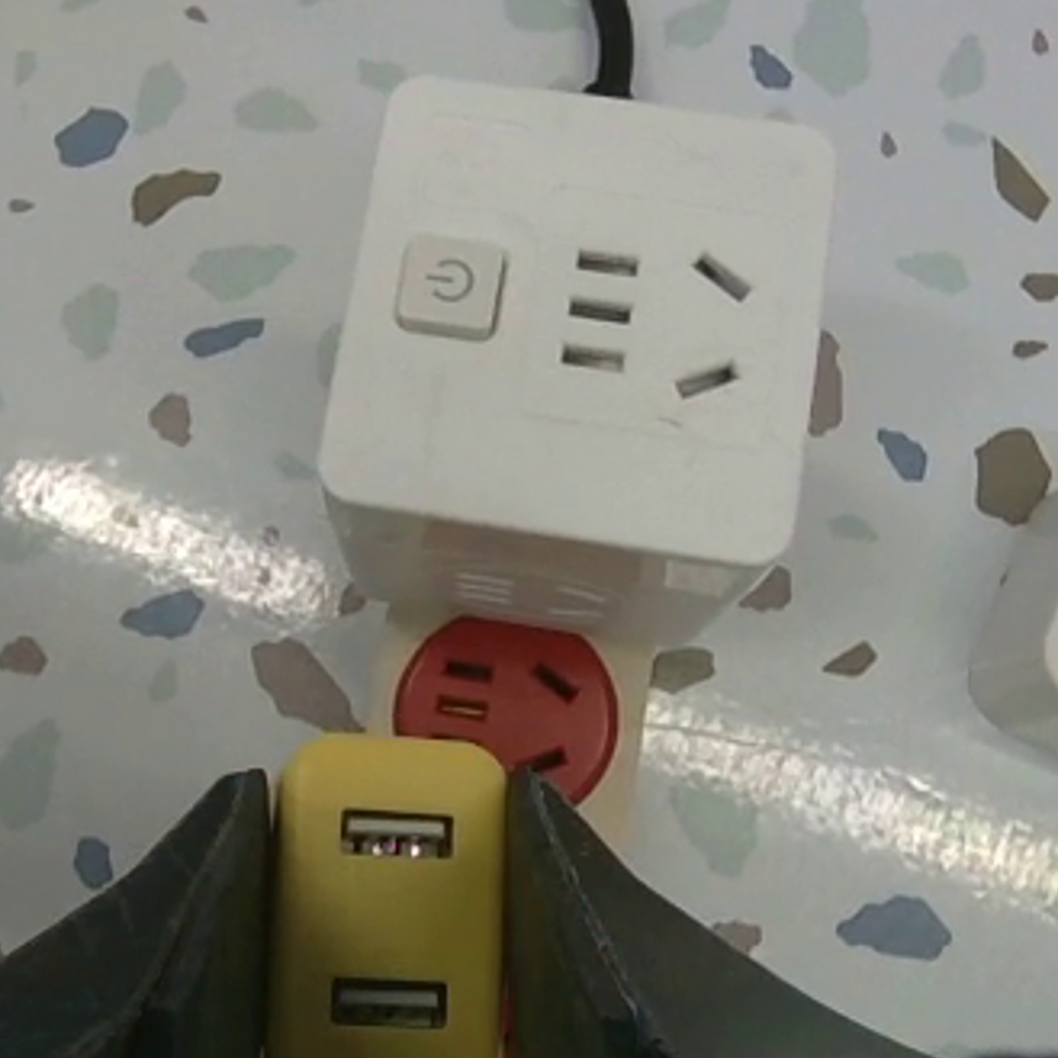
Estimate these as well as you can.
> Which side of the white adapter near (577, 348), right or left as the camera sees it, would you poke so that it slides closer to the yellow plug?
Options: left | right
right
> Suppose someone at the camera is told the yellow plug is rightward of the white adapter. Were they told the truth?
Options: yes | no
no
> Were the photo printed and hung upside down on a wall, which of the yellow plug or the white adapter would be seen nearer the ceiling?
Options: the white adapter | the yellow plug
the yellow plug
